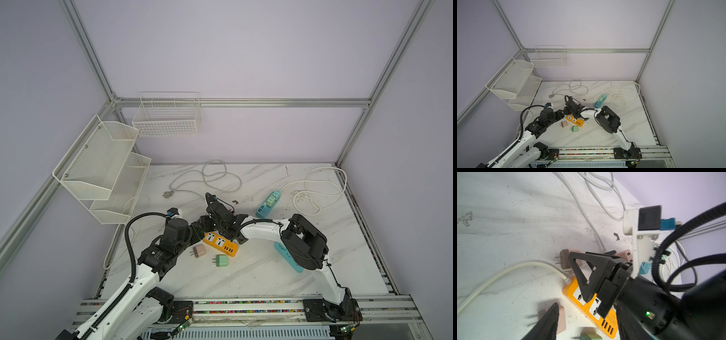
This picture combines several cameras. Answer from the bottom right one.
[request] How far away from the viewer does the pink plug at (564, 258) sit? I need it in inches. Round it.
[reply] About 8 in
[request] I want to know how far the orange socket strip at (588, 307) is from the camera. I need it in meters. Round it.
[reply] About 0.20 m
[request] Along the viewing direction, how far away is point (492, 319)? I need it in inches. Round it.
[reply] About 6 in
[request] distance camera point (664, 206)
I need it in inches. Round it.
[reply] About 22 in
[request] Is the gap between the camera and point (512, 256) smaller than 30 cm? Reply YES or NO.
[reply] YES
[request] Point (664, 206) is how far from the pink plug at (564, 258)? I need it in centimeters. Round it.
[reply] About 65 cm
